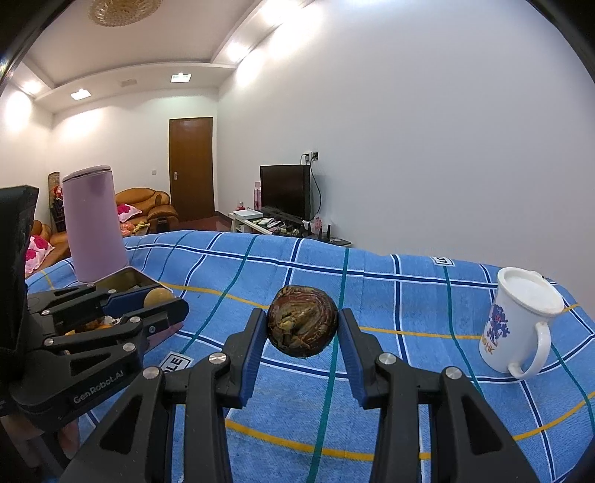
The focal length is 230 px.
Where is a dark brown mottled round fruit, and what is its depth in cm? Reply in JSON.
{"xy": [303, 326], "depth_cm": 10.8}
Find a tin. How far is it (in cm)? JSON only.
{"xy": [126, 277], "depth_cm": 29.2}
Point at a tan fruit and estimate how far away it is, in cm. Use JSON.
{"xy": [157, 297], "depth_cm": 14.4}
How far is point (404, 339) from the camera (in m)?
0.23
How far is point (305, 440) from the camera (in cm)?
12.9
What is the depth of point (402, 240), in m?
1.26
